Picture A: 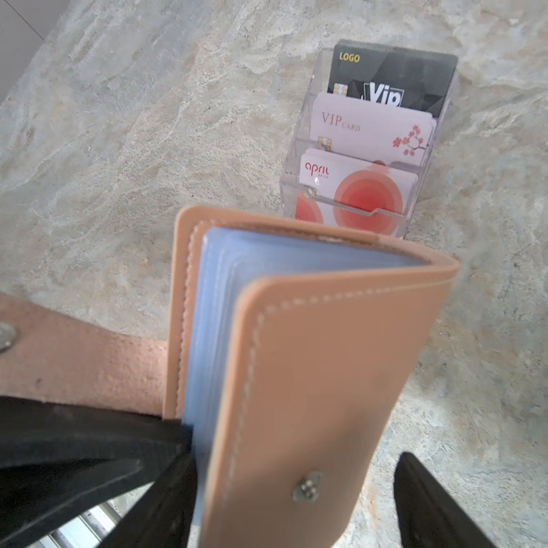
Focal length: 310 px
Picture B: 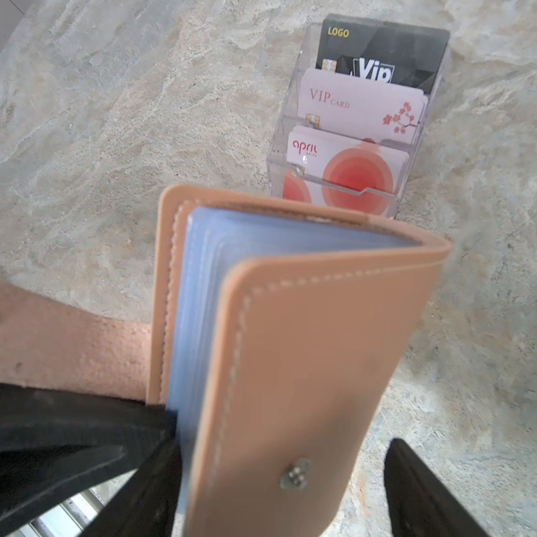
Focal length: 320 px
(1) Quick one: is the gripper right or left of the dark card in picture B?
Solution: left
